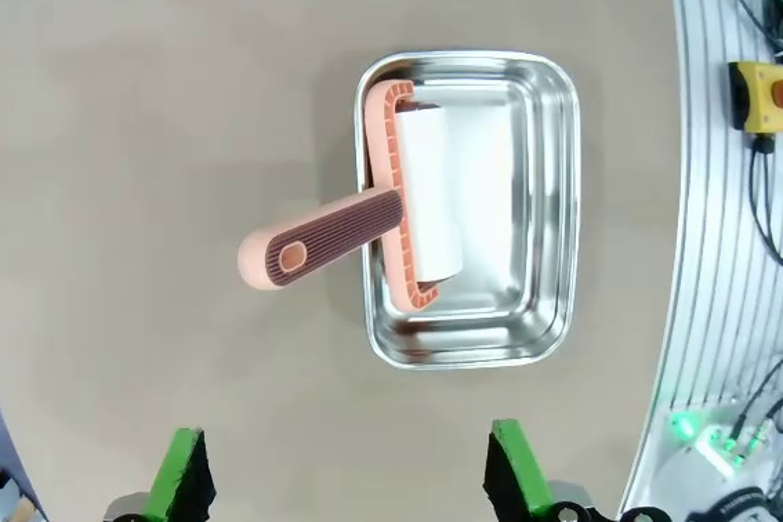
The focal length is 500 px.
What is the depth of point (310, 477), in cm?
40.0
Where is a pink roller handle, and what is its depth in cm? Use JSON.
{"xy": [278, 254], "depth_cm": 18.5}
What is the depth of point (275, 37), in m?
0.291
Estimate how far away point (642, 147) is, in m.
0.302
